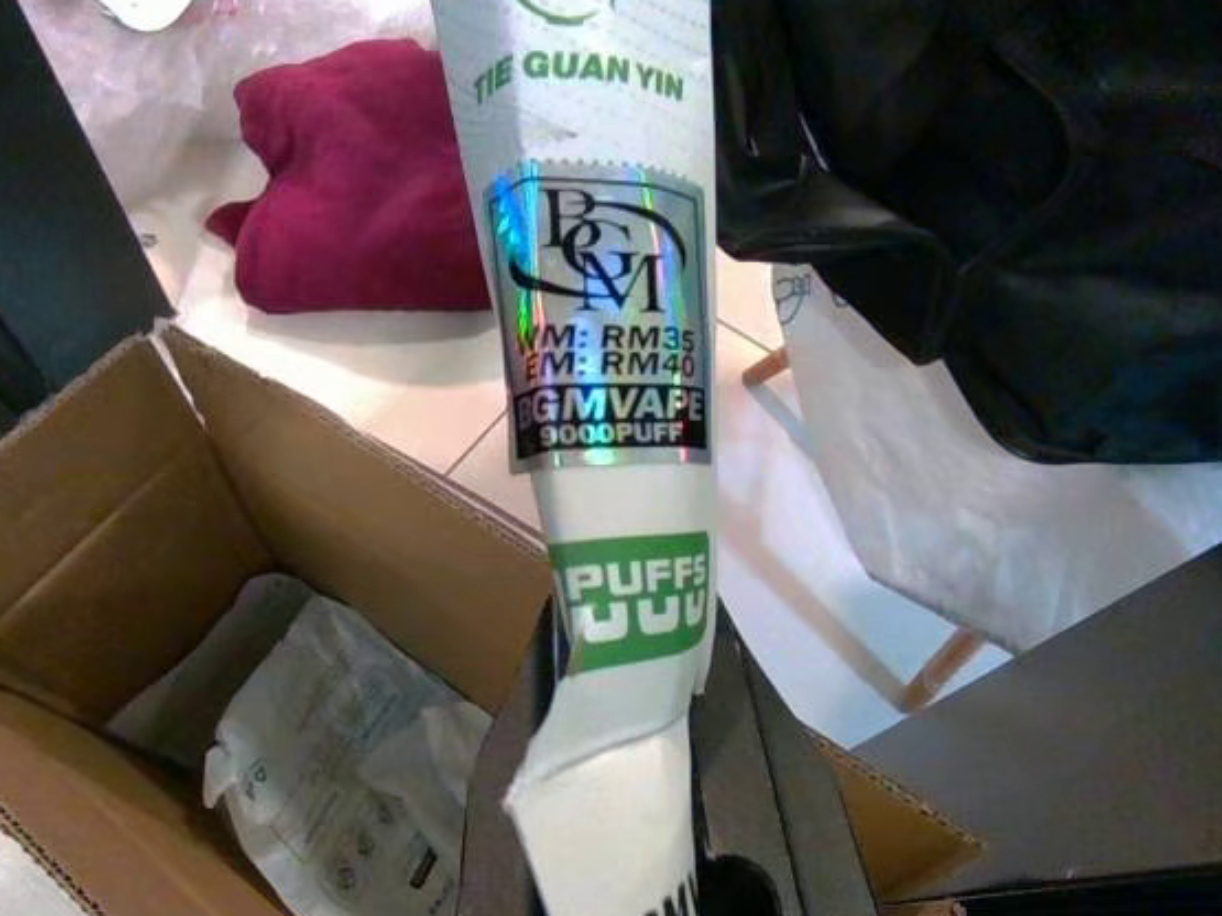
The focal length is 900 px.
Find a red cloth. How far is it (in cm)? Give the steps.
Position in the image: (359, 221)
Edge pixels: (308, 61), (356, 308)
Size in pixels = √((356 − 308)² + (308 − 61)²) = 252 px
Physical size ≈ 23.3 cm
Distance from the camera = focal length × physical size / size in pixels = 900 × 23.3 / 252 = 83.2 cm
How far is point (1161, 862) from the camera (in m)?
0.243
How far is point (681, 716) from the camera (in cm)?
6.9
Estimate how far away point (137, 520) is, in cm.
46.6
